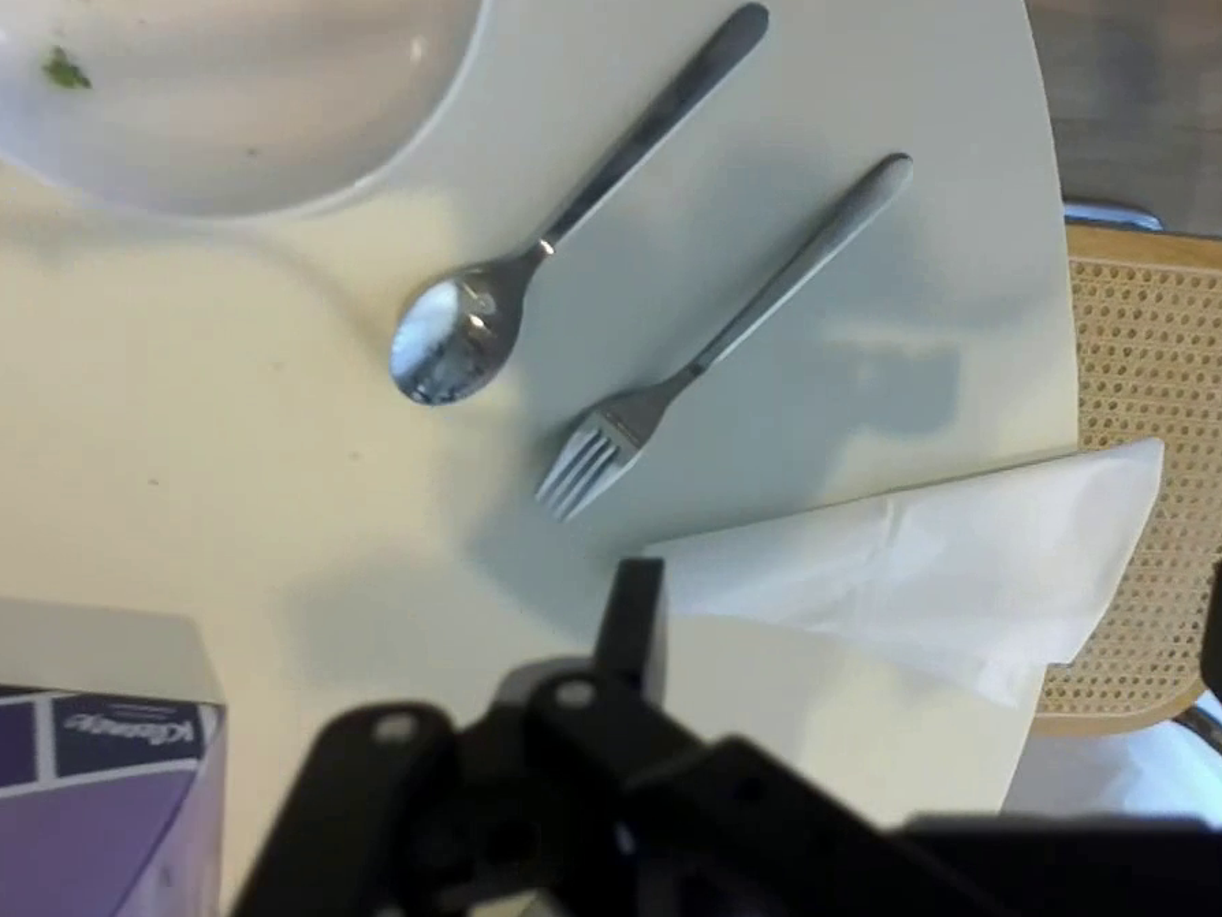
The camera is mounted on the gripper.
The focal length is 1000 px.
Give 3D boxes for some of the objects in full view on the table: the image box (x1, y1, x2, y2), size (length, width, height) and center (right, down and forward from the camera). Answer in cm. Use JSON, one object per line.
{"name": "silver spoon", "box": [390, 3, 768, 405], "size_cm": [18.4, 3.6, 2.2], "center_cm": [-0.6, -8.9, 36.5]}

